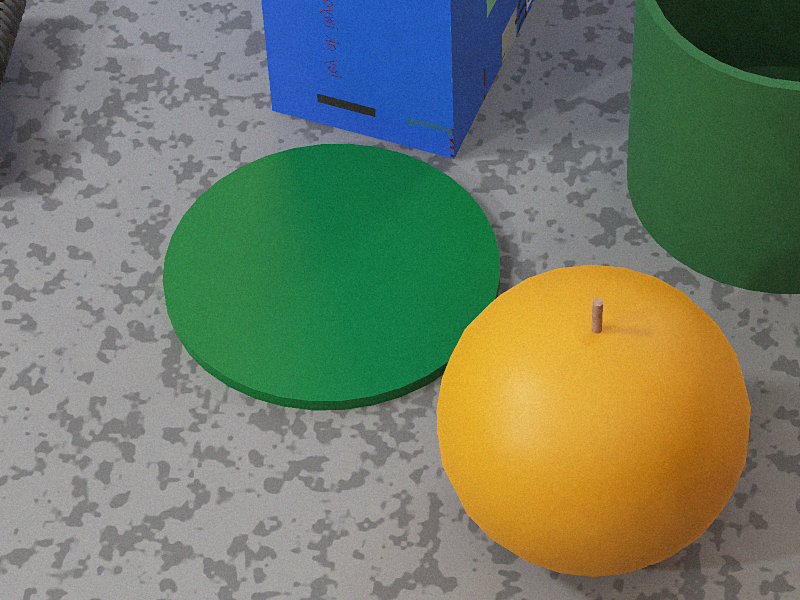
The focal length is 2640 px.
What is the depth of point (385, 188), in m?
0.742
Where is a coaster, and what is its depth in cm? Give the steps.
Location: (329, 276)
Opposite edges: (163, 276), (499, 276)
Span in the image = 499 − 163 = 336 px
True span ≈ 9.2 cm
Depth = focal length × true span ÷ span in the image = 2640 × 9.2 ÷ 336 = 72.3 cm
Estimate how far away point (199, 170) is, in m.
0.754
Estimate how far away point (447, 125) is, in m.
0.743
